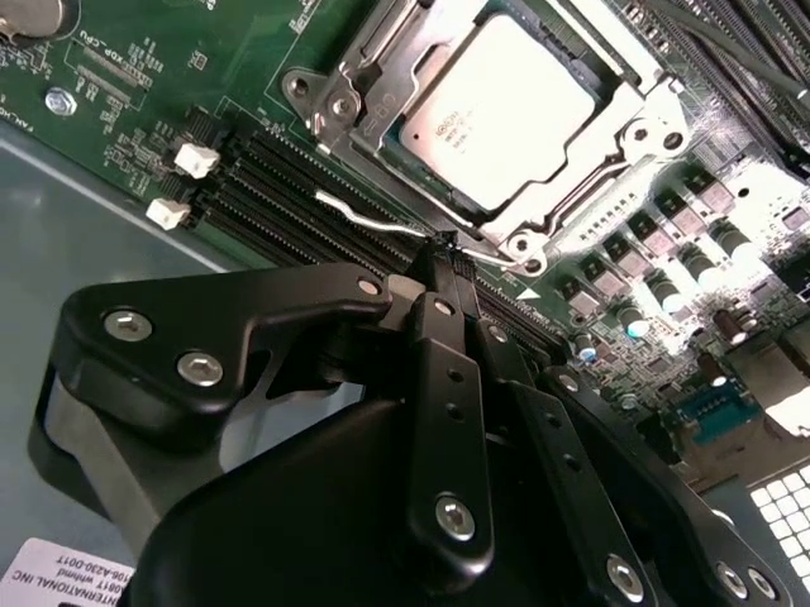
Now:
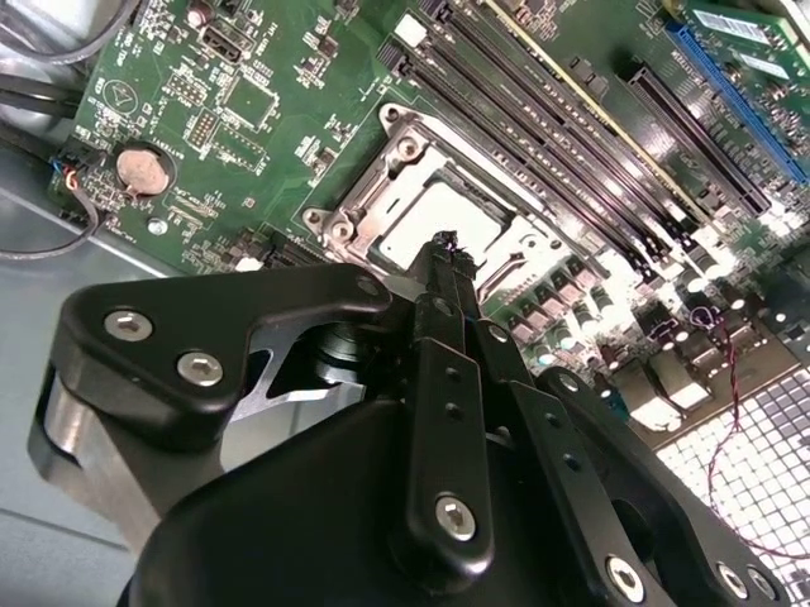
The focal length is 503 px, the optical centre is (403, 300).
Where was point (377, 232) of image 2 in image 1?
[398, 107]
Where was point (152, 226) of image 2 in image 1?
[52, 102]
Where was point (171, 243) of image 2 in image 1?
[85, 132]
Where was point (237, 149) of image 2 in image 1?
out of view
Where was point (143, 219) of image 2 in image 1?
[39, 90]
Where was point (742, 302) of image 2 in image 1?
out of view
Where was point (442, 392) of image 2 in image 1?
on the gripper
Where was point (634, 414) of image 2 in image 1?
[770, 411]
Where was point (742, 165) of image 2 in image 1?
out of view
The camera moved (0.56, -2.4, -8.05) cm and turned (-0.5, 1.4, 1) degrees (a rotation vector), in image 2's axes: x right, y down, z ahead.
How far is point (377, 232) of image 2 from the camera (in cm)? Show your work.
In image 1: (398, 107)
Lens distortion: small
Corrected for the turn = (398, 107) rotated by (0.5, -1.4, -1) degrees = (382, 102)
Parallax in y = 102 − 232 = -130 px
Pixels from centre = 102 − 300 = -198 px
Depth = (focal length × move down − pixels from centre × move ahead) / parallax = (503 × (-2.4) − (-198) × (-8.05)) / (-130) = (-1207.2 − 1593.9) / (-130) = -2801.1 / (-130) = 21.5 cm
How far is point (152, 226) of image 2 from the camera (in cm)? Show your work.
In image 1: (52, 102)
Lens distortion: small
Corrected for the turn = (52, 102) rotated by (0.5, -1.4, -1) degrees = (29, 100)
Parallax in y = 100 − 226 = -126 px
Pixels from centre = 100 − 300 = -200 px
Depth = (focal length × move down − pixels from centre × move ahead) / parallax = (503 × (-2.4) − (-200) × (-8.05)) / (-126) = (-1207.2 − 1610) / (-126) = -2817.2 / (-126) = 22.4 cm
